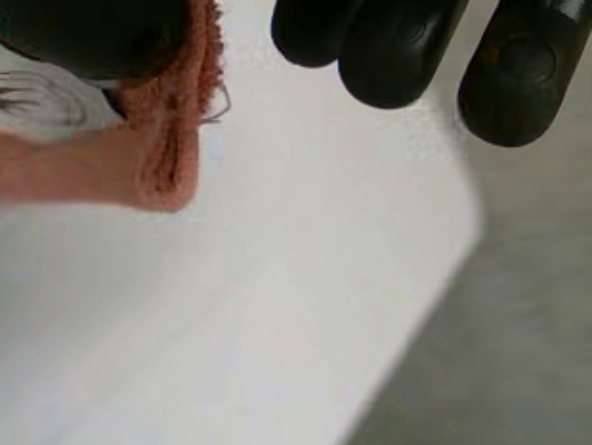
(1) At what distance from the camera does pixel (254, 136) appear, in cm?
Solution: 51.2 centimeters
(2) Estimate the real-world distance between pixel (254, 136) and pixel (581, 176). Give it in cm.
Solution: 37.1 centimeters
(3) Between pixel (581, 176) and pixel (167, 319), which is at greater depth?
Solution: Pixel (581, 176)
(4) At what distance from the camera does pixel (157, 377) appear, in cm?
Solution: 40.2 centimeters
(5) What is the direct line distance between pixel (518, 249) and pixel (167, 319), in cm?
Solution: 48.2 centimeters
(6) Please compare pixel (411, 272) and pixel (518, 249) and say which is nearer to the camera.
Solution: Pixel (411, 272)
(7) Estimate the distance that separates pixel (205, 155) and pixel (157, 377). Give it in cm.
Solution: 13.9 centimeters
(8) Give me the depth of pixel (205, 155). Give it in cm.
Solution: 46.7 centimeters
